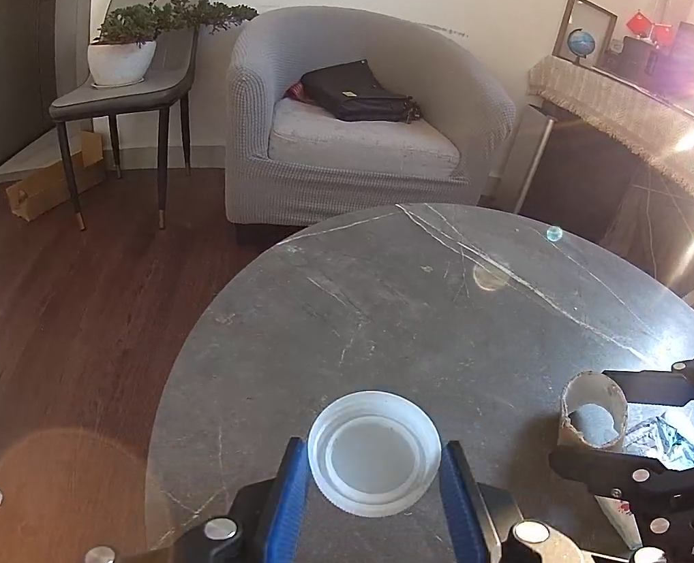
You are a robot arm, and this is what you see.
Looking at this photo, what's the depth of the plastic lid located at x=374, y=463?
A: 9.7 inches B: 4.6 inches
=> B
Depth to point x=527, y=403, please.
A: 7.8 inches B: 12.4 inches C: 4.9 inches
=> A
Point x=355, y=140 and point x=206, y=135: which is further from the camera?
A: point x=206, y=135 B: point x=355, y=140
=> A
Estimate how far the plastic lid located at x=374, y=463 lies from point x=140, y=492 in the physical scene.
A: 52.4 inches B: 6.3 inches C: 25.9 inches D: 12.8 inches
=> C
what is distance of point x=140, y=492 to the camera
A: 16.2 inches B: 22.9 inches
=> B
